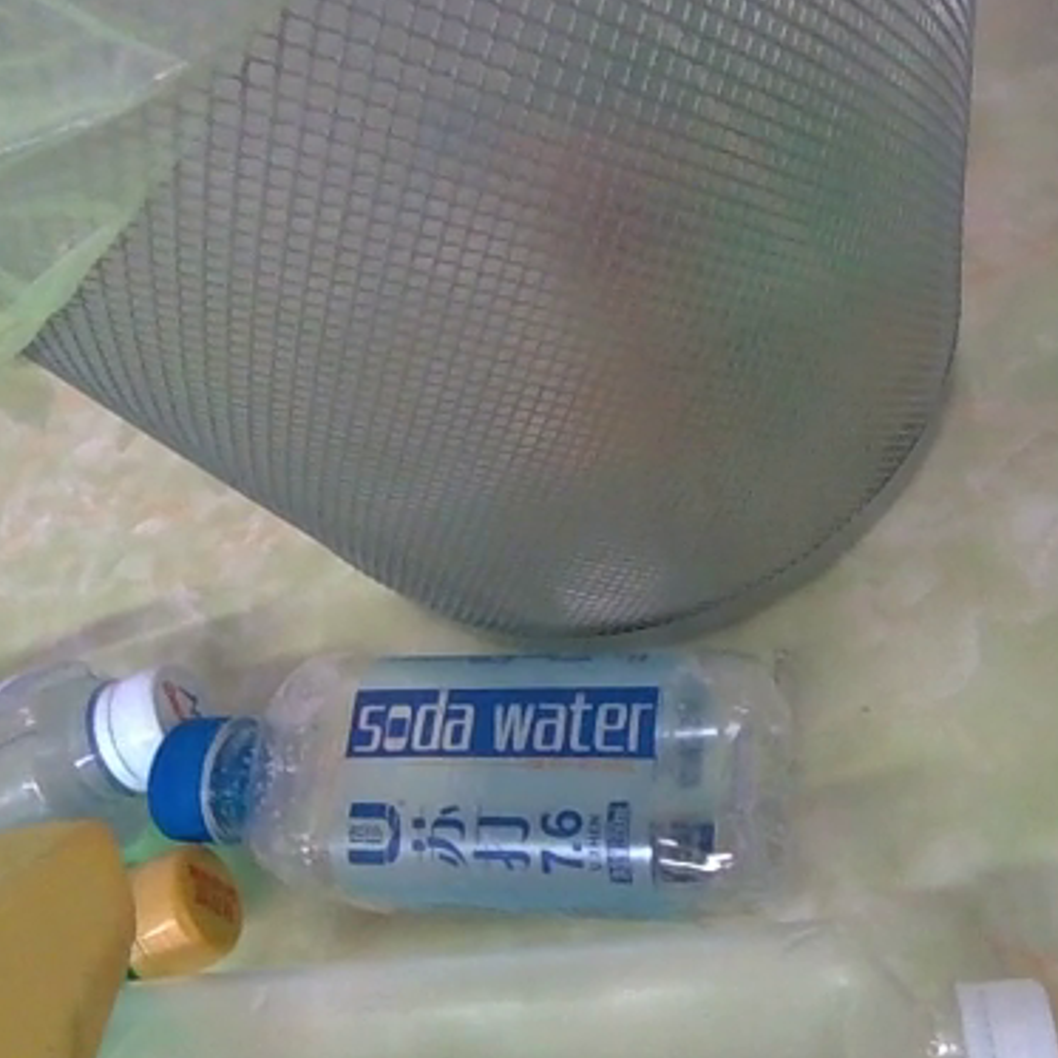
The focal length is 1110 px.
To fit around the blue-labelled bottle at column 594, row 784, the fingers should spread 2 inches.
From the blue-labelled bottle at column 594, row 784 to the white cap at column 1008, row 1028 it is 4 inches.
